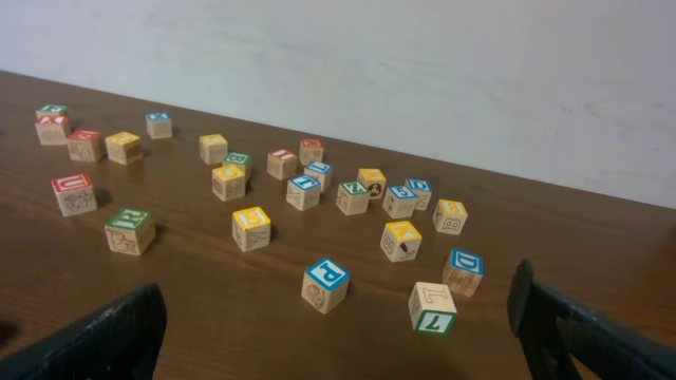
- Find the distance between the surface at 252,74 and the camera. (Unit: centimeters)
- 59.6 centimeters
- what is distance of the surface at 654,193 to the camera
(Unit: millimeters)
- 607 millimeters
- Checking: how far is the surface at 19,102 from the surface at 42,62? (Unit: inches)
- 5.3 inches
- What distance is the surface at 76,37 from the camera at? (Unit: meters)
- 0.606 meters
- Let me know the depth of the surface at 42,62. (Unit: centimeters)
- 63.8 centimeters
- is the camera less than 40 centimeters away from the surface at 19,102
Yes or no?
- no
